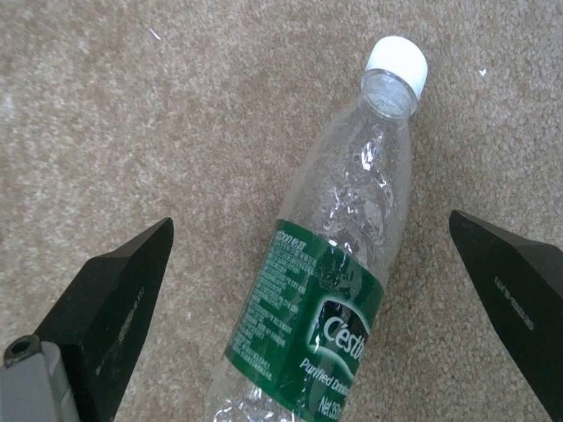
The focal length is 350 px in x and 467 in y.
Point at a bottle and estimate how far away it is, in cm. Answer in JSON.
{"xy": [286, 373], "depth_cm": 13.3}
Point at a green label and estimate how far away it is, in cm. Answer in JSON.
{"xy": [302, 330], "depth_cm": 13.5}
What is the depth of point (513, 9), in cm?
21.1
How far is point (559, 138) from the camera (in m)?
0.200
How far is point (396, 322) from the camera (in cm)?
19.5
